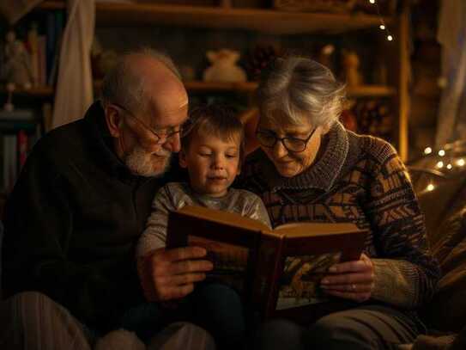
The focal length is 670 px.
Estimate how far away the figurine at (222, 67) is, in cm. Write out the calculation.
Opposite edges: (203, 74), (245, 74)
True span: about 22.3 cm
Span in pixels = 245 - 203 = 42 px
Distance from the camera = focal length * true span / span in pixels = 670 * 22.3 / 42 = 355.7 cm
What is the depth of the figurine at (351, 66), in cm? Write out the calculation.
Opposite edges: (349, 50), (354, 86)
True span: about 19.8 cm
Span in pixels = sqrt((354 - 349)^2 + (86 - 50)^2) = 36 px
Distance from the camera = focal length * true span / span in pixels = 670 * 19.8 / 36 = 368.5 cm
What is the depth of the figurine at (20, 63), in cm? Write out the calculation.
Opposite edges: (13, 30), (19, 87)
True span: about 26.8 cm
Span in pixels = sqrt((19 - 13)^2 + (87 - 30)^2) = 57 px
Distance from the camera = focal length * true span / span in pixels = 670 * 26.8 / 57 = 315.0 cm
